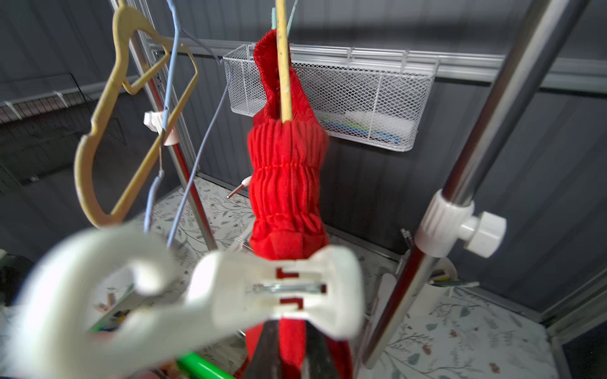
1. Could you check which is nearer to the camera, the spot at pixel column 406, row 270 or the spot at pixel column 437, row 126?
(1) the spot at pixel column 437, row 126
(2) the spot at pixel column 406, row 270
2
2. Which object, the spot at pixel column 441, row 136 or the spot at pixel column 304, row 300, has more distance to the camera?
(1) the spot at pixel column 304, row 300
(2) the spot at pixel column 441, row 136
2
3. Can you tell me which is farther away, the spot at pixel column 65, row 205 or the spot at pixel column 454, row 288?
(1) the spot at pixel column 454, row 288
(2) the spot at pixel column 65, row 205
2
4. If I'm looking through this camera, how far away is the spot at pixel column 401, row 344?
(1) 177.1 cm
(2) 43.9 cm
(3) 21.8 cm
(4) 88.1 cm
2
5. What distance is there between the spot at pixel column 406, row 270 and the spot at pixel column 437, row 126?
(1) 31.6 cm
(2) 51.9 cm
(3) 85.2 cm
(4) 19.3 cm
1
